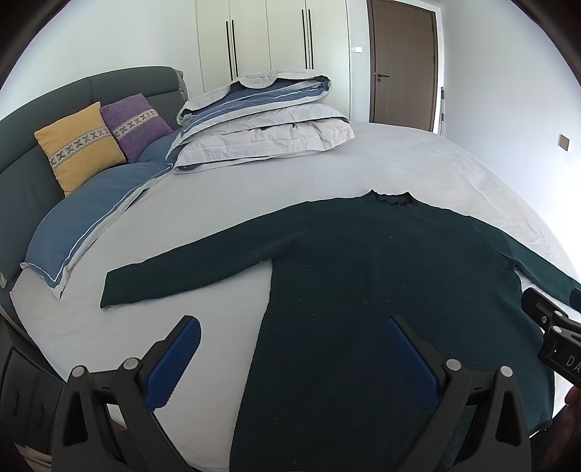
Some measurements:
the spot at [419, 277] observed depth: 0.298 m
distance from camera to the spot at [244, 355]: 0.246 m
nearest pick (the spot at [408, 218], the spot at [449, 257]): the spot at [449, 257]
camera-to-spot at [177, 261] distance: 0.367 m
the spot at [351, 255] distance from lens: 0.341 m
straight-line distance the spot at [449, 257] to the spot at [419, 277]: 0.085 m
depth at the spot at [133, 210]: 0.578 m
